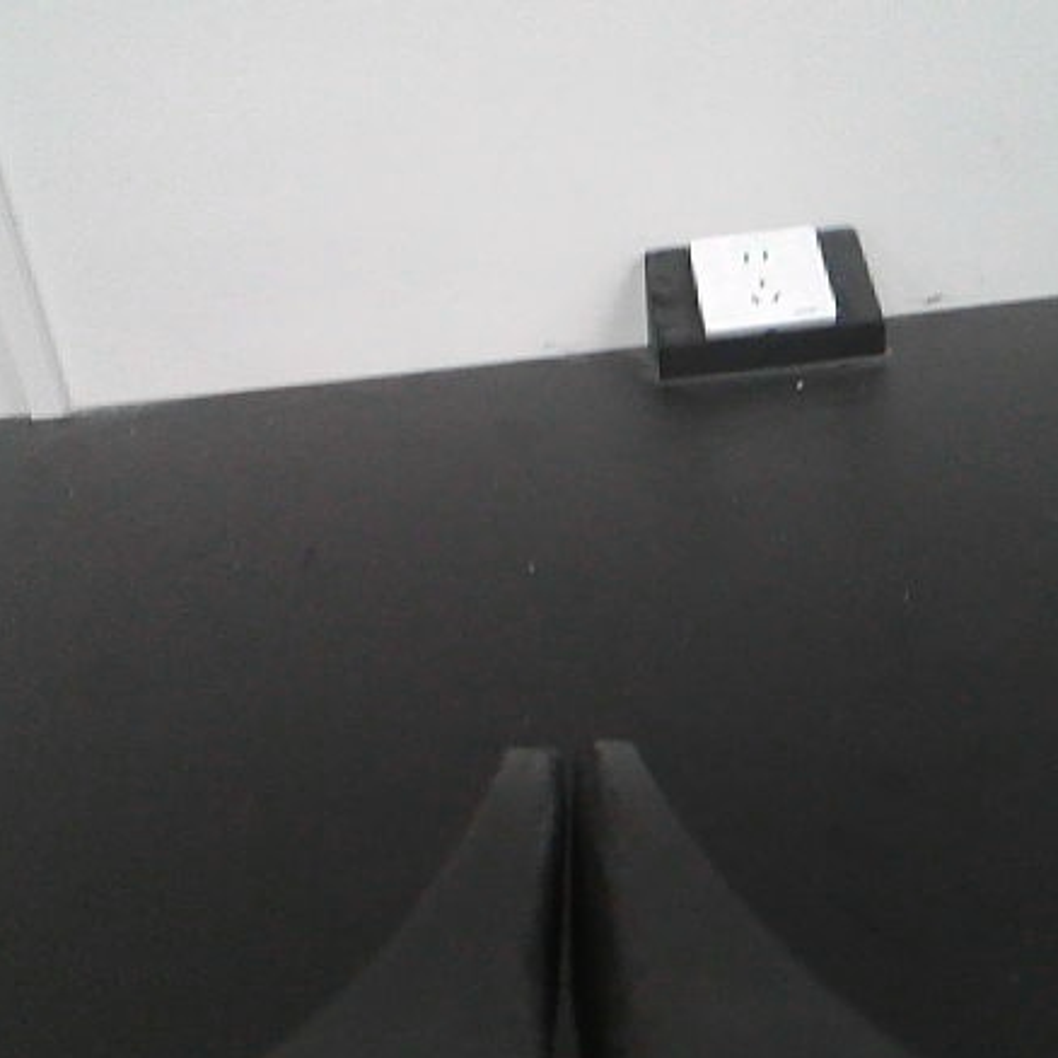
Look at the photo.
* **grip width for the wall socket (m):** 0.085
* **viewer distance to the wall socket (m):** 0.788
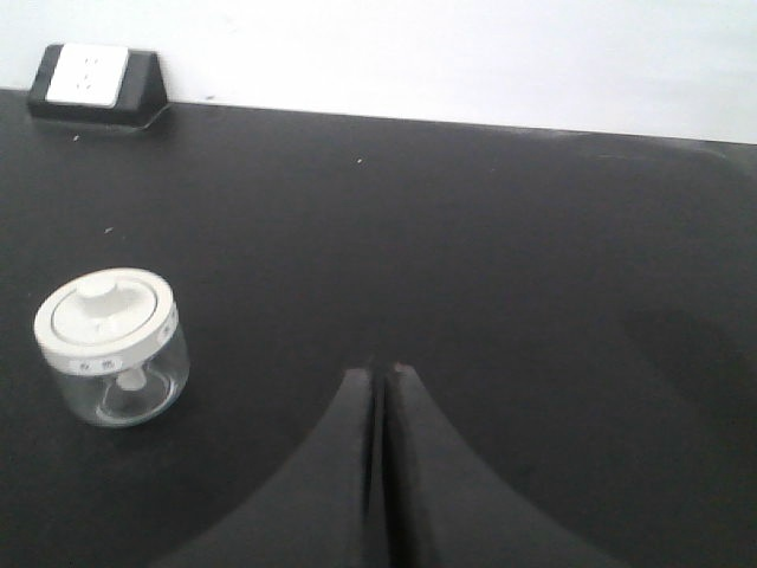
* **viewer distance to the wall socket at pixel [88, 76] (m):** 0.744
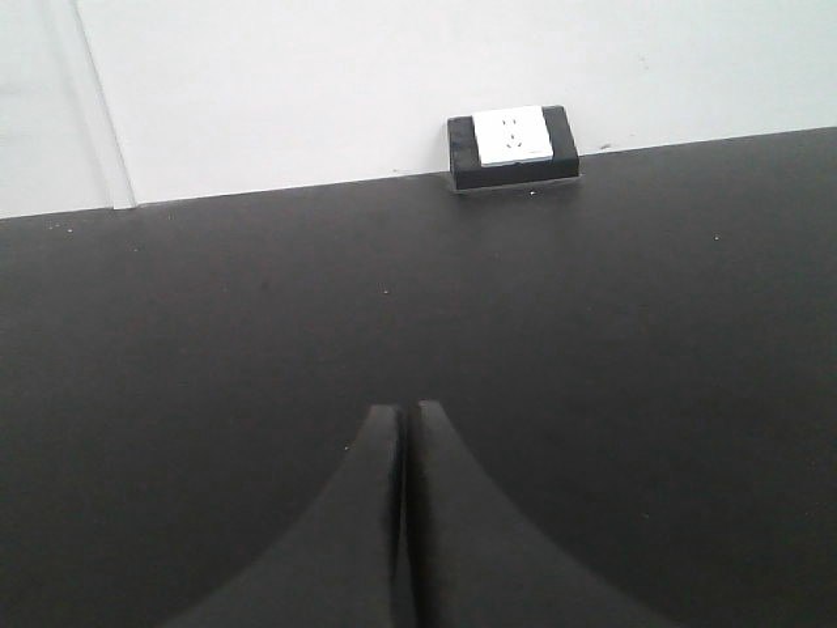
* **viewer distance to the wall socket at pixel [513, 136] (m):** 0.782
